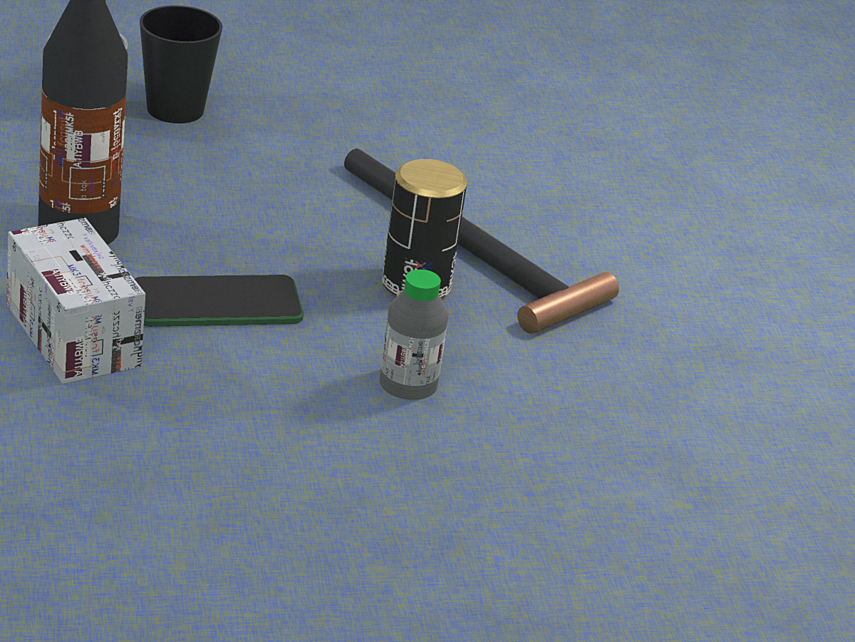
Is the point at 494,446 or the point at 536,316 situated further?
the point at 536,316

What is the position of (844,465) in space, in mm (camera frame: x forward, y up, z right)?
(1945, -126, 364)

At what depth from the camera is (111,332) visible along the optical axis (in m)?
1.901

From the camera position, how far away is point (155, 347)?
1.968m

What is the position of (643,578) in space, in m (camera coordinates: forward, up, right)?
(1.782, -0.206, 0.172)

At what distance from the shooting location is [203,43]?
225.2cm

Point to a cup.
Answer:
(178, 60)

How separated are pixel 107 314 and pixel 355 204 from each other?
39.9 centimetres

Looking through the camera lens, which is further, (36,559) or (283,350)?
(283,350)

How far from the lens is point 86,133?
201.5 cm

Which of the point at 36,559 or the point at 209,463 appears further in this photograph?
the point at 209,463

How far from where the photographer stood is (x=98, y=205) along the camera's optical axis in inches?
81.23

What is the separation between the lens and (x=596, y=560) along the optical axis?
179.4 centimetres

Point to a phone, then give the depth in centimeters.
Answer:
[220, 300], 202.7 centimeters

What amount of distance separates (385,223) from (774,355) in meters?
0.403

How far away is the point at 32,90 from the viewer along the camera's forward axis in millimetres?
2328

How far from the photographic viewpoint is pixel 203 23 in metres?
2.311

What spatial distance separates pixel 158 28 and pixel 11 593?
31.99 inches
